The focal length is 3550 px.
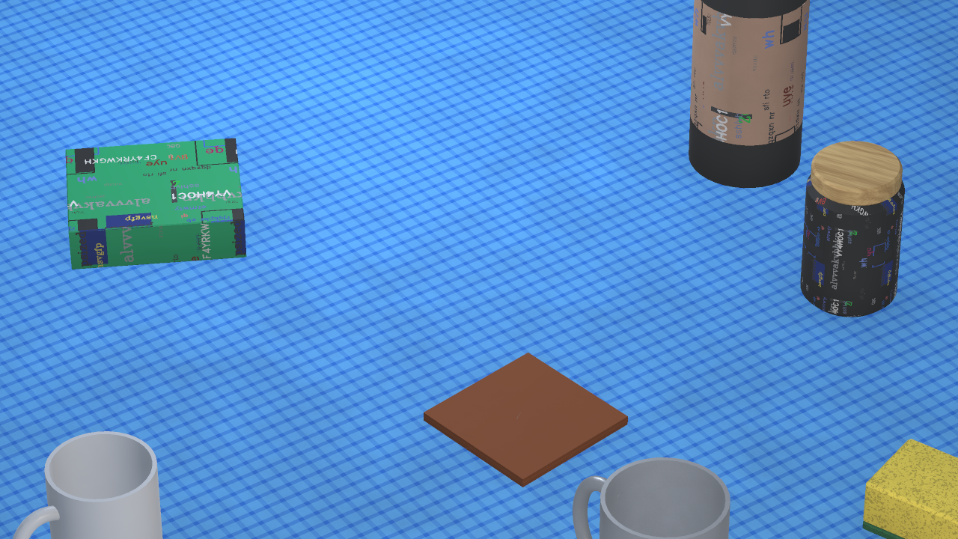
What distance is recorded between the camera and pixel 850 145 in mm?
2601

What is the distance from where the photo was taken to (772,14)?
2.670m

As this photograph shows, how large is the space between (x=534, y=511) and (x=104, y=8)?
2.453 feet

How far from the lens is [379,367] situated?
101.47 inches

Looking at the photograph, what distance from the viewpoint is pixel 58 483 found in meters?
2.340

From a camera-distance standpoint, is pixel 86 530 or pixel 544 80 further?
pixel 544 80

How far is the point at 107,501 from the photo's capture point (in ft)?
7.501

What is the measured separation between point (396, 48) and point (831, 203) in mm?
501

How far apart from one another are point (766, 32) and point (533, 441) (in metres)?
0.393

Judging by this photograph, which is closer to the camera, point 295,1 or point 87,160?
point 87,160

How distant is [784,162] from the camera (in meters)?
2.760

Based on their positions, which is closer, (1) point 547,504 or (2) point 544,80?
(1) point 547,504

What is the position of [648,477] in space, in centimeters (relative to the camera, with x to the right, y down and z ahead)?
(11.1, 13.6, 231.6)

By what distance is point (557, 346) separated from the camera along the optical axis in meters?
2.597

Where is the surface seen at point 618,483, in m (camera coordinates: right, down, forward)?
(0.091, 0.139, 2.304)

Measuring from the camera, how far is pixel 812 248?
2602mm

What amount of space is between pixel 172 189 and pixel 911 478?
635mm

